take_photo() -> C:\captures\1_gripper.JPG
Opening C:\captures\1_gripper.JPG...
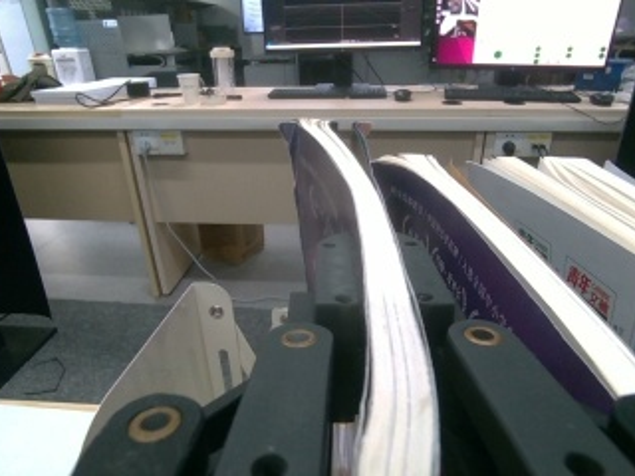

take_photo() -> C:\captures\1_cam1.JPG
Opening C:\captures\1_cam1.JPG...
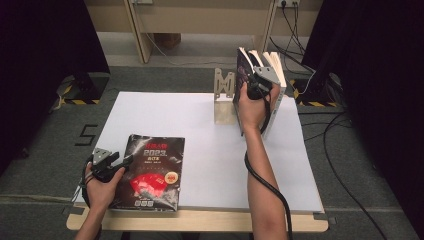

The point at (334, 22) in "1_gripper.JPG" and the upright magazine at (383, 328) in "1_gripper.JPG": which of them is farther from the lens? The point at (334, 22) in "1_gripper.JPG".
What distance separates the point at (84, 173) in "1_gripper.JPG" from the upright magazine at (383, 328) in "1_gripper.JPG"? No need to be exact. 1.7 meters.
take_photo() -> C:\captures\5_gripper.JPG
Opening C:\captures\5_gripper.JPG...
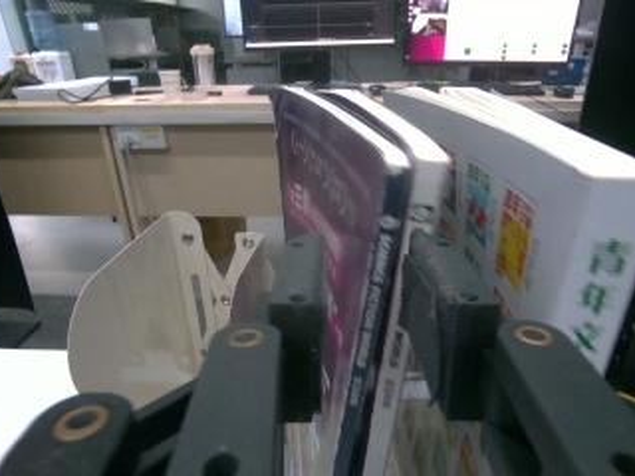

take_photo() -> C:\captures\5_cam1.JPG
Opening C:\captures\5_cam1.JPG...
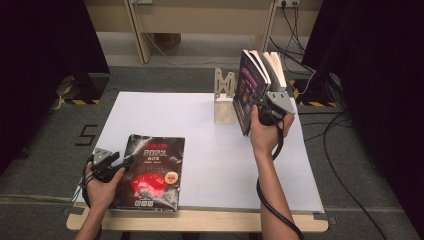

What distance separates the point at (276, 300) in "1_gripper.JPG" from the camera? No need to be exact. 1.7 meters.
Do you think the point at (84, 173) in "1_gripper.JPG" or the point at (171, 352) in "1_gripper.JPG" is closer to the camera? The point at (171, 352) in "1_gripper.JPG".
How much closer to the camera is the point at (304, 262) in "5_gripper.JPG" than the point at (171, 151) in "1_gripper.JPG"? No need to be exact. 1.4 meters.
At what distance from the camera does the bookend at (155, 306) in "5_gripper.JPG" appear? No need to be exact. 0.3 meters.
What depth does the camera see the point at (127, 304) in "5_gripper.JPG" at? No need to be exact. 0.3 meters.
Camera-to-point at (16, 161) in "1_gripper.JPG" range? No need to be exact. 1.5 meters.
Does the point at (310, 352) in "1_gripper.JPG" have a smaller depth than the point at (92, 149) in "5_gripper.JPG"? Yes.
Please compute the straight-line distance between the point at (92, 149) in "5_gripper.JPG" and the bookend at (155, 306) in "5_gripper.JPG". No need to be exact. 1.4 meters.
